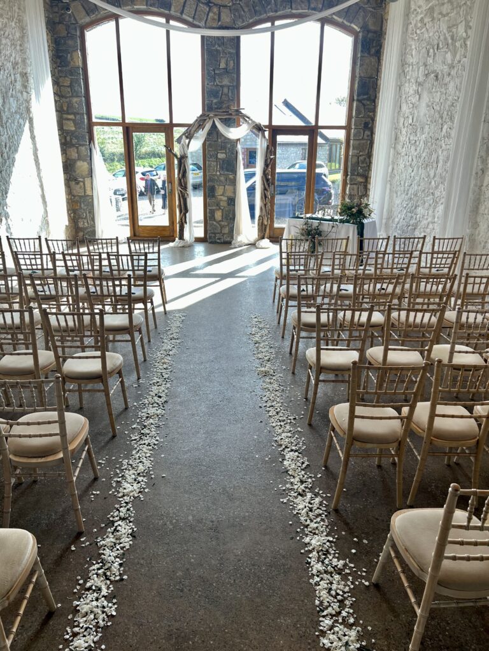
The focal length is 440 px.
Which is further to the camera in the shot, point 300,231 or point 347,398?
point 300,231

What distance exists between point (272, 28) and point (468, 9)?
2660 millimetres

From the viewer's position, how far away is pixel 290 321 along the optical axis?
5.18 meters

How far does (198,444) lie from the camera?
9.61ft

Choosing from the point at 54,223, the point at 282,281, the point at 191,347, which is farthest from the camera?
the point at 54,223

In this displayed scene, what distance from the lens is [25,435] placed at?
6.03 feet

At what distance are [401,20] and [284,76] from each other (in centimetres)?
234

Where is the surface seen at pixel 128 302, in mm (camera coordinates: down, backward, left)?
(-179, -3498, 914)

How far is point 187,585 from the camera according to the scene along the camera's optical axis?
76.9 inches

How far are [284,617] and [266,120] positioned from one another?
9322 millimetres

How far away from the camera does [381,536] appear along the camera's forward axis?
2217 millimetres

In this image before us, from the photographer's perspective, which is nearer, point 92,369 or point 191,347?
point 92,369

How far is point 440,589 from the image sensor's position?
1500mm

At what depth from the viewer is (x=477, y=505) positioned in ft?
8.01

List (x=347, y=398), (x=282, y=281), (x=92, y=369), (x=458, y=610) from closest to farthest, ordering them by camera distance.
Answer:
(x=458, y=610), (x=92, y=369), (x=347, y=398), (x=282, y=281)

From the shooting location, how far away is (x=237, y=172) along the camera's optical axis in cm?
917

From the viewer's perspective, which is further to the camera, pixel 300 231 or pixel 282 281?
pixel 300 231

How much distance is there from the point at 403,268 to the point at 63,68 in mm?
7824

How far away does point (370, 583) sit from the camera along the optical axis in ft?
6.44

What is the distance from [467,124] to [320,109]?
4.23 meters

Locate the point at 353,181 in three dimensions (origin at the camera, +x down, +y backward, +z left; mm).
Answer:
(-3081, -9453, -2333)

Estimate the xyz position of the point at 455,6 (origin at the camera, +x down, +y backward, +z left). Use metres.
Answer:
(-4.42, -6.12, -2.92)

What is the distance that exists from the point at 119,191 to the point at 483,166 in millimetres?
7242
